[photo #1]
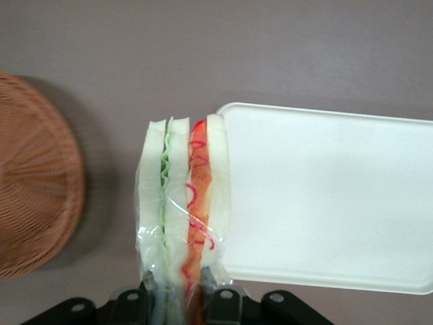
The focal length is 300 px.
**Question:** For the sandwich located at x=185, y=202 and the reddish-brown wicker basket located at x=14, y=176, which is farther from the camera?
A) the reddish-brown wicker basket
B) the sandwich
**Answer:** A

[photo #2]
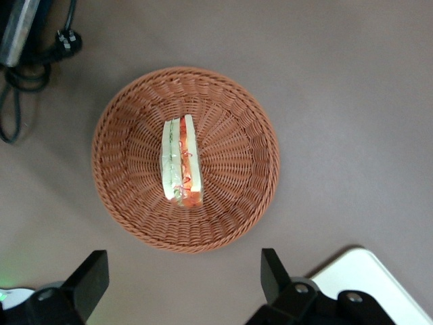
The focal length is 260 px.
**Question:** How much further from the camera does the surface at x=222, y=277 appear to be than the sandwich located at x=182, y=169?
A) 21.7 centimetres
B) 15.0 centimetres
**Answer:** B

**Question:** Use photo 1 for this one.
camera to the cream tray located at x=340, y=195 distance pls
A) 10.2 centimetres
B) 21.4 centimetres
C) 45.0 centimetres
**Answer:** C

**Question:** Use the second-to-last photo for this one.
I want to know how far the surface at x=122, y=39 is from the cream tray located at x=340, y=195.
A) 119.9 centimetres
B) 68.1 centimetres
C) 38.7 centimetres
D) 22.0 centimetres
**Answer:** C

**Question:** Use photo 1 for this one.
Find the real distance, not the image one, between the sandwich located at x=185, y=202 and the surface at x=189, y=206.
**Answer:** 0.3 centimetres.

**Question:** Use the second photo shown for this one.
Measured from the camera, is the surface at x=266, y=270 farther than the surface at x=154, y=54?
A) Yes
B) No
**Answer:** B

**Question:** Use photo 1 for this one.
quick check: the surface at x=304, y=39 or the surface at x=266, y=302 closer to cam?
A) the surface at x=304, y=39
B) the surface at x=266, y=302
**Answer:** B

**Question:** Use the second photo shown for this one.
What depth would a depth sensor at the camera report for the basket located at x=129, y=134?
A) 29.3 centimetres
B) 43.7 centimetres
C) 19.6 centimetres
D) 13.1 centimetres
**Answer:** B

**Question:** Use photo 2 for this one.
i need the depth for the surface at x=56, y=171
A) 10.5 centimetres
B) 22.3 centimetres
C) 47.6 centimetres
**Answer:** C

